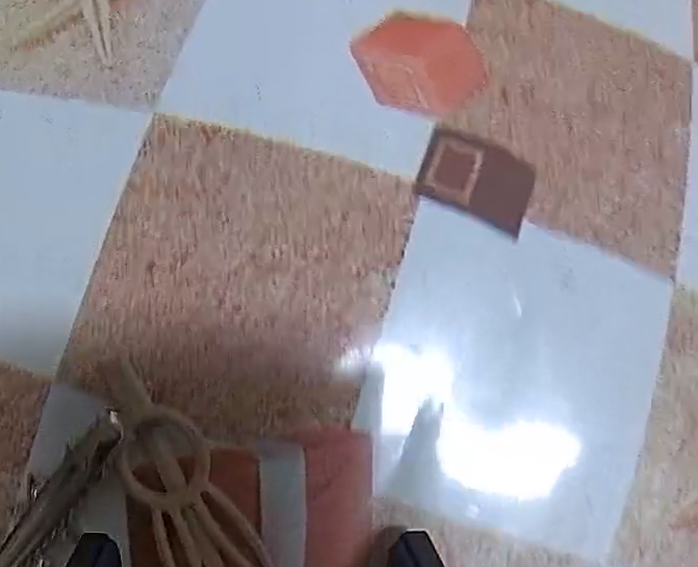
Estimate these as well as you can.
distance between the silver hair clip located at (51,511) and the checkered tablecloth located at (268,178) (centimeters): 8.7
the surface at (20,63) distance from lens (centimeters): 14.8
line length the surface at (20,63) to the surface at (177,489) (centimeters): 11.7
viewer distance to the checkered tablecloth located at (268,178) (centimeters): 14.0
